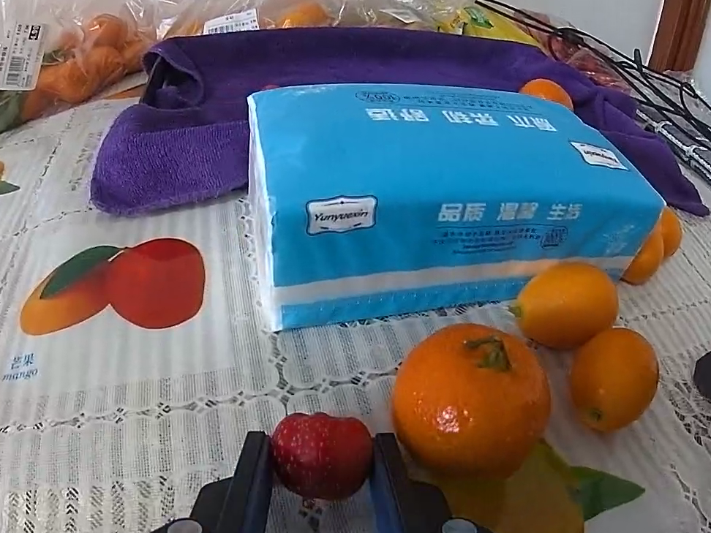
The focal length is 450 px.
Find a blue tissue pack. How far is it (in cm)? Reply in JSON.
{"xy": [389, 199], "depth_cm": 11.9}
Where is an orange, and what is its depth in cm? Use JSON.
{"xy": [470, 397], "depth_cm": 10.2}
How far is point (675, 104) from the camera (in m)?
0.320
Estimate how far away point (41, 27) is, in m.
0.230
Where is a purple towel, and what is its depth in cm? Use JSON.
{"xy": [178, 146], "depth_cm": 18.1}
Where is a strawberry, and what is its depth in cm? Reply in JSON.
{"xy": [320, 452], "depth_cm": 10.2}
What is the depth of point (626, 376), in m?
0.119
